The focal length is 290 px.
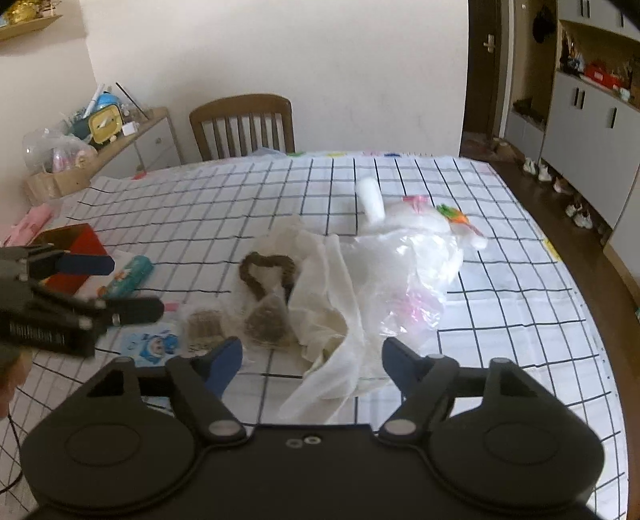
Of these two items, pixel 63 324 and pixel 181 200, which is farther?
pixel 181 200

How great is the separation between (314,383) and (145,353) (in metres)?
0.175

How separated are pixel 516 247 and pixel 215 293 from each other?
380 millimetres

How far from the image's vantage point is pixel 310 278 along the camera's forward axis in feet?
0.892

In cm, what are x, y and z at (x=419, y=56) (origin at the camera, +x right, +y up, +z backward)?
(41.2, 84.5, -88.1)

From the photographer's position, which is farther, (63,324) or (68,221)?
(68,221)

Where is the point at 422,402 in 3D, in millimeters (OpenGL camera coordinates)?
(27, -32, -66)

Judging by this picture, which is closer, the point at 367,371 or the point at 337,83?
the point at 367,371

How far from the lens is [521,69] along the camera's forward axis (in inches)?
69.68

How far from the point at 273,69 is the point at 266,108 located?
19.5cm

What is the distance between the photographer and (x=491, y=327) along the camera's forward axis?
0.251 metres

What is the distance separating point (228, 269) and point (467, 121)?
2.962 m

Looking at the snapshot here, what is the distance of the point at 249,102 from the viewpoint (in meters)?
0.965

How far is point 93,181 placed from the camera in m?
0.665

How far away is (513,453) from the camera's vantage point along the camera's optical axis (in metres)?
0.041

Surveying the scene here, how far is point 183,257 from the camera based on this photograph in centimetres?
36.9

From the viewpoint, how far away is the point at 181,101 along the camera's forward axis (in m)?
1.032

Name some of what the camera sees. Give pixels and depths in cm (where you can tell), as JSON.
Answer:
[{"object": "wooden chair", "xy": [244, 124], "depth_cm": 108.5}, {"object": "white checked cloth", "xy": [499, 312], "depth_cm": 26.1}, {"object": "red box", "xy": [76, 248]}, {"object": "white plush toy", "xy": [404, 216], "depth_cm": 24.6}, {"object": "crumpled clear plastic bag", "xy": [416, 272]}, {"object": "blue cartoon packet", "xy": [154, 346], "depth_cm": 26.0}]
